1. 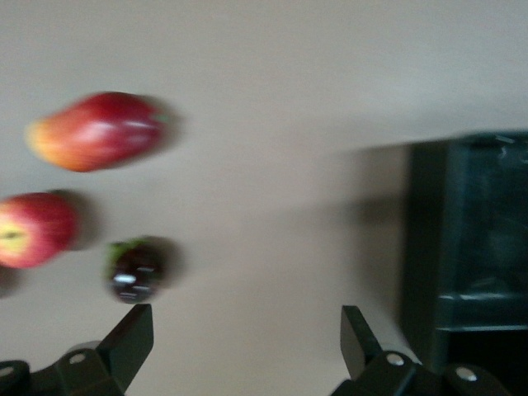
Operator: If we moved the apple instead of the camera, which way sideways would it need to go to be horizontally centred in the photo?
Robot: right
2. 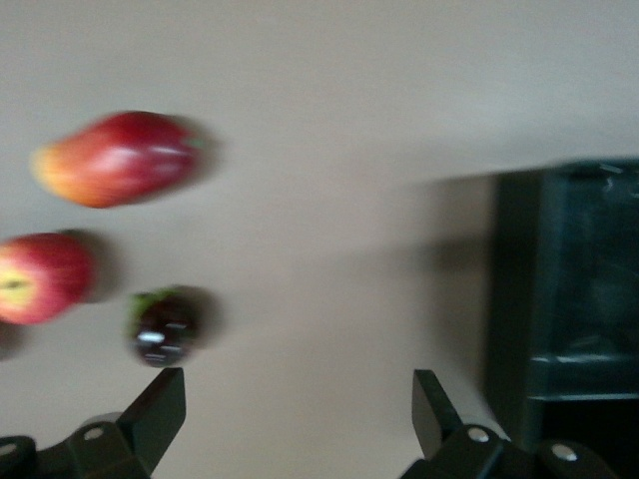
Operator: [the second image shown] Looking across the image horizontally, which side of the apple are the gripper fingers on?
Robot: right
